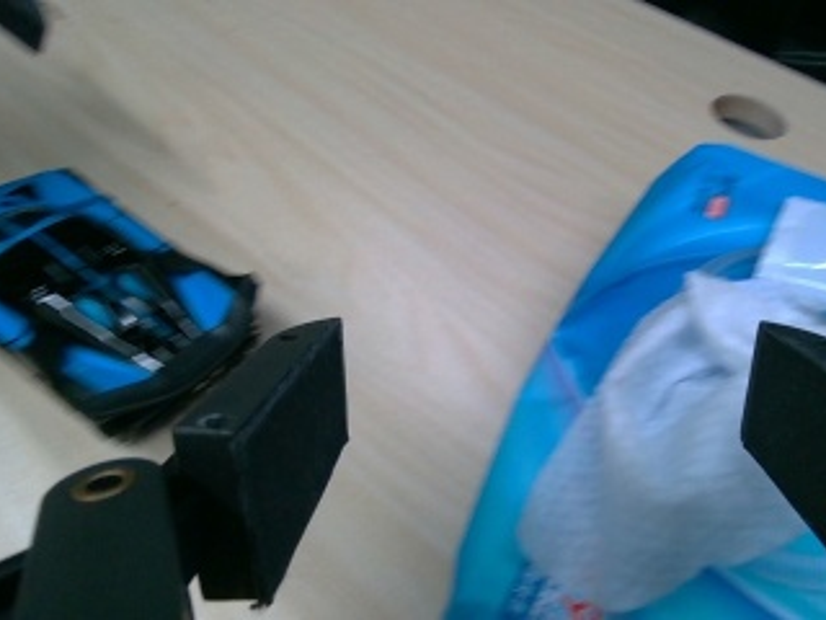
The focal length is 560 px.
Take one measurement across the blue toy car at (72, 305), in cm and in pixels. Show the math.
True size: about 6.6 cm
Endpoints: (29, 360), (138, 223)
Size in the image = sqrt((138 - 29)^2 + (360 - 223)^2) = 175 px
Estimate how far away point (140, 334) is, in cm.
18.6
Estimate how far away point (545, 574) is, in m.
0.122
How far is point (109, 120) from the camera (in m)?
0.294
